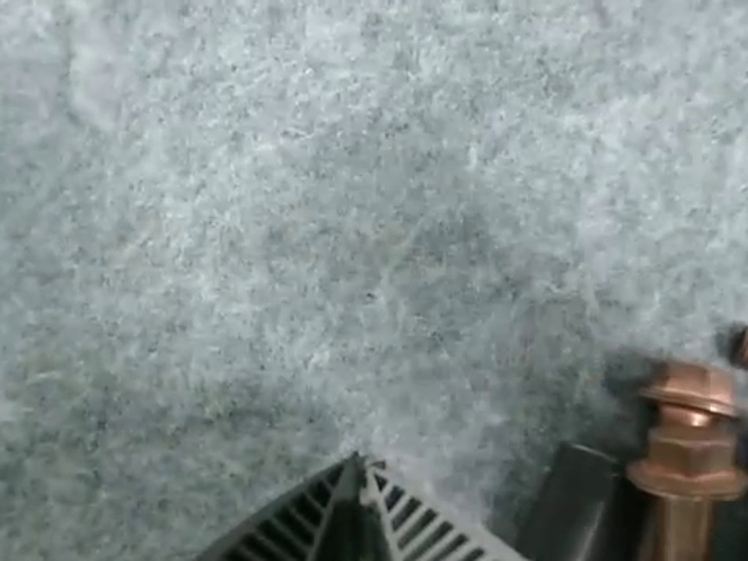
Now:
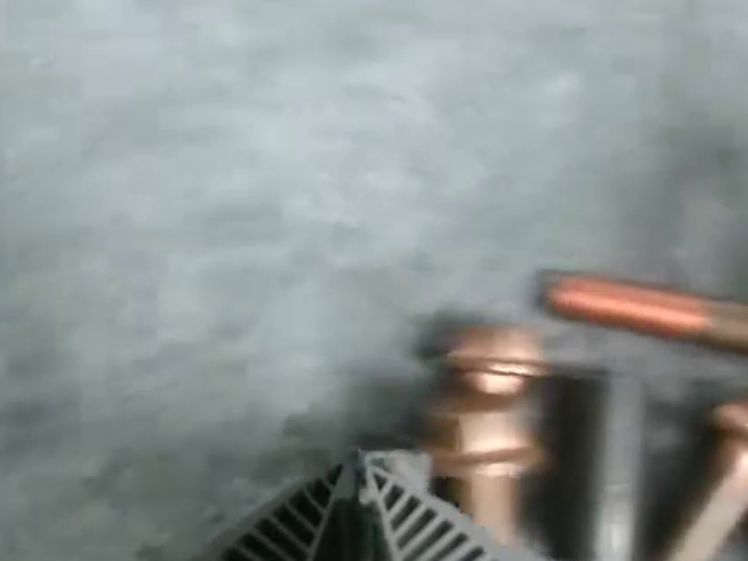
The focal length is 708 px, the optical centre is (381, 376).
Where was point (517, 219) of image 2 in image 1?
[712, 267]
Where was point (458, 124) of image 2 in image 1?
[657, 172]
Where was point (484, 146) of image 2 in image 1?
[683, 195]
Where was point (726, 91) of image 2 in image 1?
out of view
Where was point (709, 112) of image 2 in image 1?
out of view
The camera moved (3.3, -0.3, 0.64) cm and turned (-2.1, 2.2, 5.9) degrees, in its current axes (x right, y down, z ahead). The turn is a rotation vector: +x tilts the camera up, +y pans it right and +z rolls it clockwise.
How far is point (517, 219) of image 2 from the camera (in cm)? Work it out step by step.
Match in image 1: (712, 267)
Lens distortion: small
Corrected for the turn = (712, 267) rotated by (2.1, -2.2, -5.9) degrees = (668, 211)
Shift in x = 668 - 517 = 151 px
Pixels from centre = 668 - 381 = 287 px
Depth = (focal length * move right - pixels from centre * move ahead) / shift = (708 * 3.3 - 287 * 0.64) / 151 = (2336.4 - 183.68) / 151 = 2152.72 / 151 = 14.3 cm
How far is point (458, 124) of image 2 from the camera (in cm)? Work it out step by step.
Match in image 1: (657, 172)
Lens distortion: small
Corrected for the turn = (657, 172) rotated by (2.1, -2.2, -5.9) degrees = (606, 121)
Shift in x = 606 - 458 = 148 px
Pixels from centre = 606 - 381 = 225 px
Depth = (focal length * move right - pixels from centre * move ahead) / shift = (708 * 3.3 - 225 * 0.64) / 148 = (2336.4 - 144) / 148 = 2192.4 / 148 = 14.8 cm
